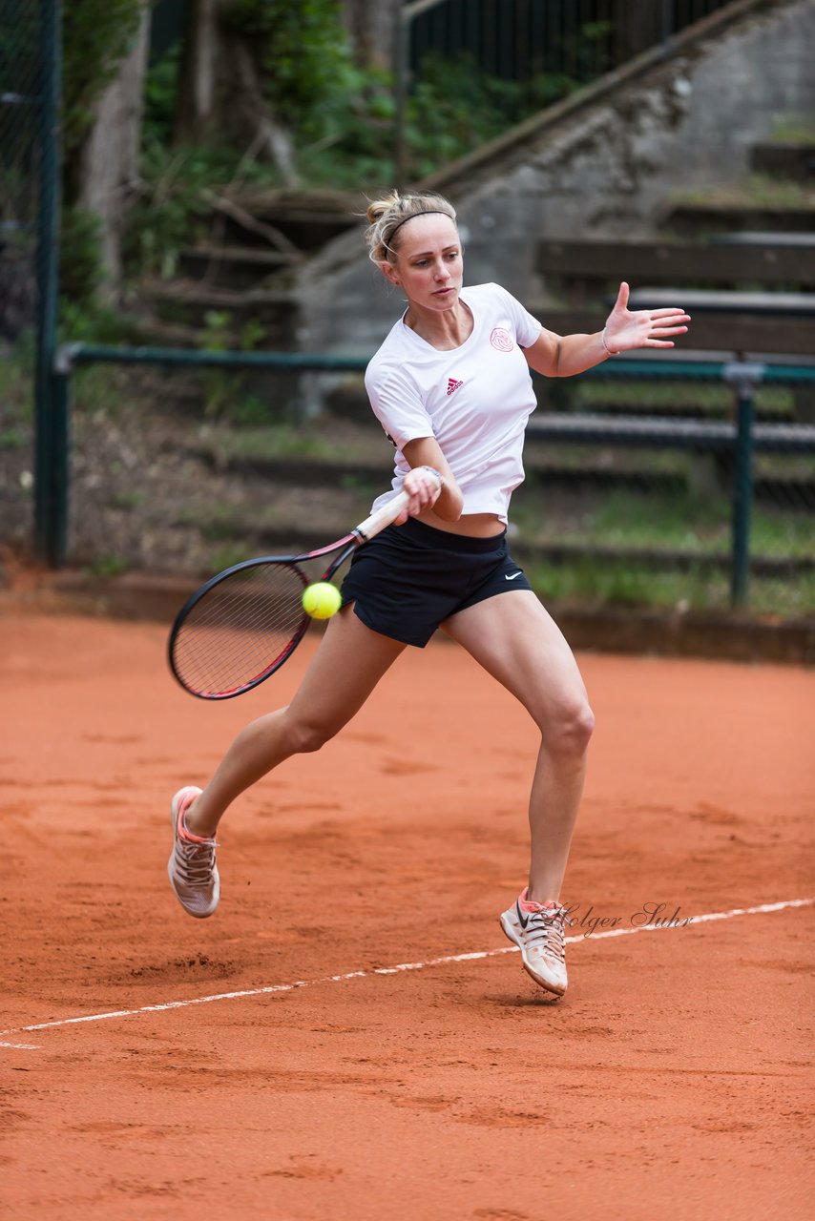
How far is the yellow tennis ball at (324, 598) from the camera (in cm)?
803.1
